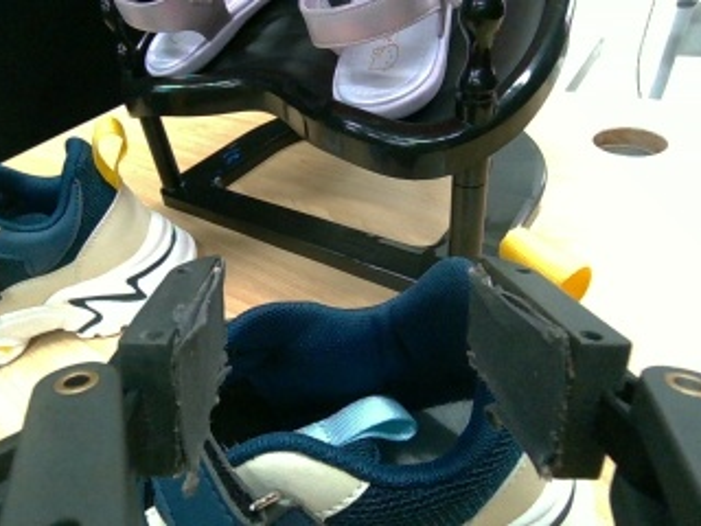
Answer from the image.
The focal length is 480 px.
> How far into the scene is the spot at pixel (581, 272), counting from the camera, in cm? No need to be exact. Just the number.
12
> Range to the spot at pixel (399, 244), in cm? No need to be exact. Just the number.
30
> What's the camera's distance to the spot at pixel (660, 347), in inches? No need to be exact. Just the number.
9
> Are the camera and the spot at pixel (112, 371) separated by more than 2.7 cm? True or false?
true
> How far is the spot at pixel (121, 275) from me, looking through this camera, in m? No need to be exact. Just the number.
0.26
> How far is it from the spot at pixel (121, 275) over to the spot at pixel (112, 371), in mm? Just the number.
217
